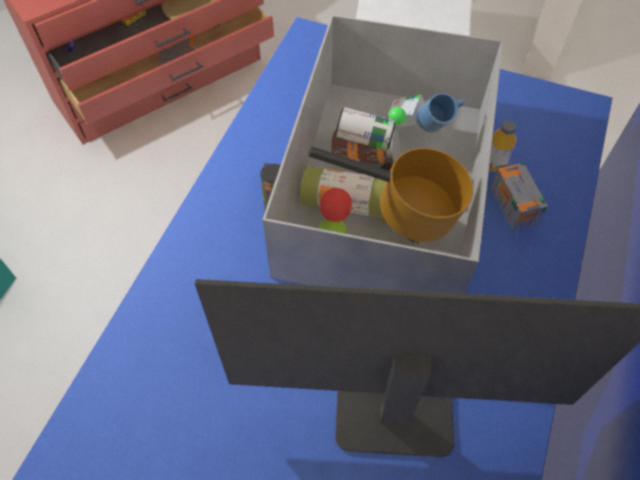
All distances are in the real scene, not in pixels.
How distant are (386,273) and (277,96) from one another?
651 millimetres

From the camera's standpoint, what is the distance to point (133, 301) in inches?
52.54

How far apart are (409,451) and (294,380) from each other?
0.260 m

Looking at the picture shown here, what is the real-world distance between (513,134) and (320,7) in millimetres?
2018

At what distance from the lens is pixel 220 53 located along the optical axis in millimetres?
2550

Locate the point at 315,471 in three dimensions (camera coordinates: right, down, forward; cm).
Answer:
(-0.8, 42.0, 115.1)

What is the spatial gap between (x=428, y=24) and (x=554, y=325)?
5.974 feet

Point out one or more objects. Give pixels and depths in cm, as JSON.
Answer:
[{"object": "box", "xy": [518, 196], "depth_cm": 139.1}, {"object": "can", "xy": [365, 128], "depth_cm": 136.8}]

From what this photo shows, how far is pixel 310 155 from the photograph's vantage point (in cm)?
120.8

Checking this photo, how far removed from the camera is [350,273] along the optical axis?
1.273m

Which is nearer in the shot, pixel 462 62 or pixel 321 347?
pixel 321 347

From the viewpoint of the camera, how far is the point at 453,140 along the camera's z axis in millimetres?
1572

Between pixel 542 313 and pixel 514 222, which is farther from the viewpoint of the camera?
pixel 514 222

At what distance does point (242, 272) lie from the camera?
4.504 ft

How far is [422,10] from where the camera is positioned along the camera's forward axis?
246.1 cm

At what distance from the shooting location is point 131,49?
2.356 metres

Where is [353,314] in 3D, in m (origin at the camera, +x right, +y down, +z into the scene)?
(0.046, 0.102, 0.867)

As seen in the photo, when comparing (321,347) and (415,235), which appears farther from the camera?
(415,235)
